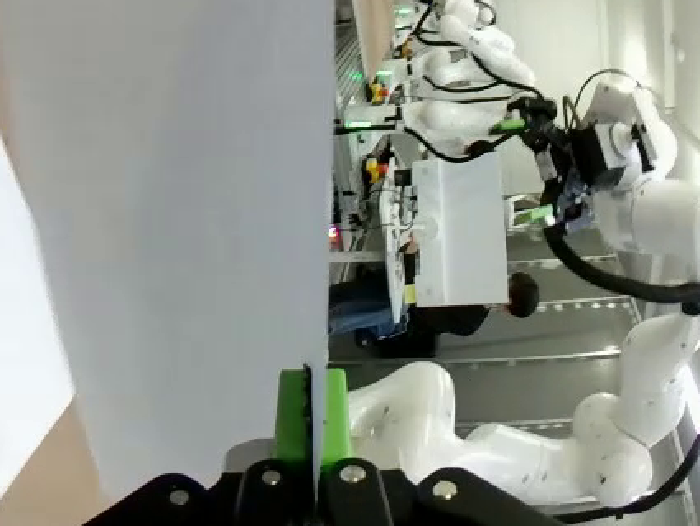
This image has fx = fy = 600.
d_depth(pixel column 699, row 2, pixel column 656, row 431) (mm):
2069
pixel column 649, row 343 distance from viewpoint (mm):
789
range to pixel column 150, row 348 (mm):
179
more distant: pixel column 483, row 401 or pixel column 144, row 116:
pixel column 483, row 401
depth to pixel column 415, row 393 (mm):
908
